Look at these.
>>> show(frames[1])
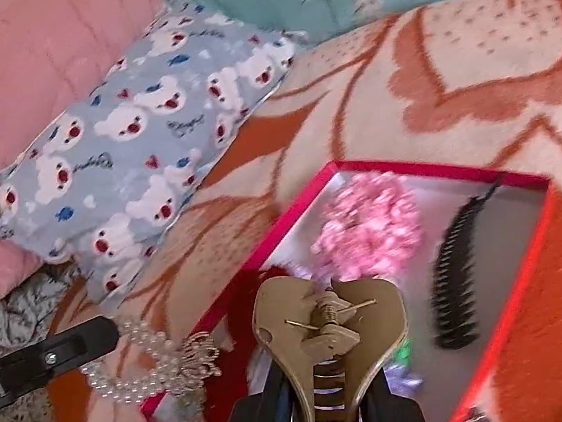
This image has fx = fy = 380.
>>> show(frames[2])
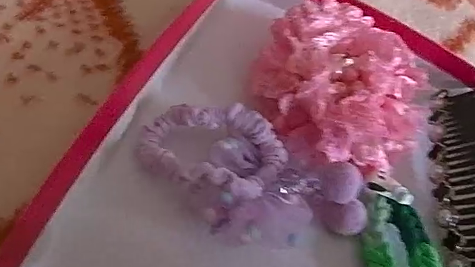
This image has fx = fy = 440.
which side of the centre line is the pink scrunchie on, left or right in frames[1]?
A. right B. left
A. right
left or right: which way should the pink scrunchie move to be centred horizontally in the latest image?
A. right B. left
B. left
